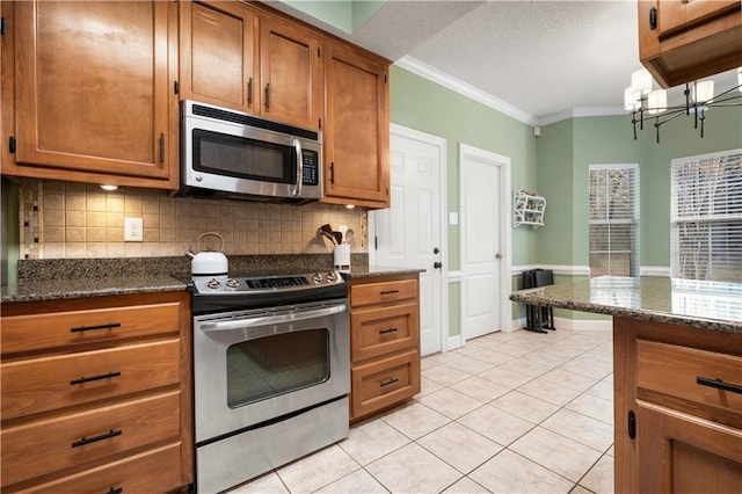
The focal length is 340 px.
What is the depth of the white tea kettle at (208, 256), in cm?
166.5
